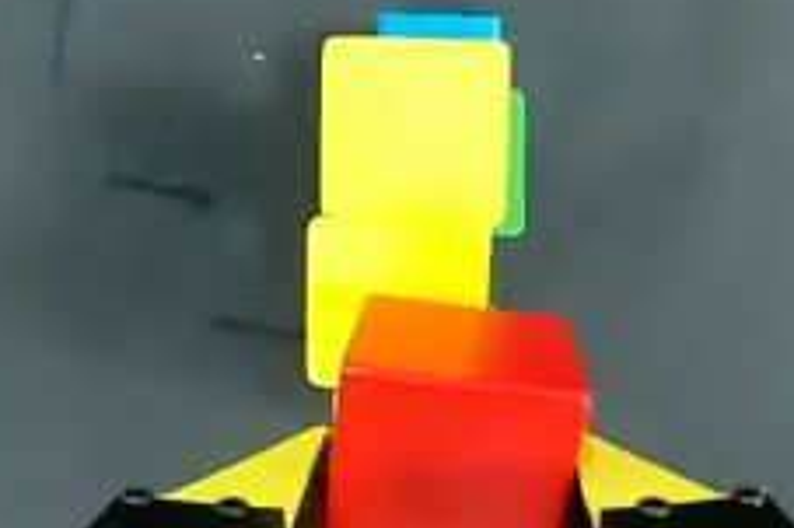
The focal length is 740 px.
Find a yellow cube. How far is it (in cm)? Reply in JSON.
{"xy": [417, 110], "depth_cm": 12.0}
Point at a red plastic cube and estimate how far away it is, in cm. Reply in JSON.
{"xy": [463, 403], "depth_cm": 8.9}
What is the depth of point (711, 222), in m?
0.20
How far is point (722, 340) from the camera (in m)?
0.21
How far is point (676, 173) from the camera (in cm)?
20.3
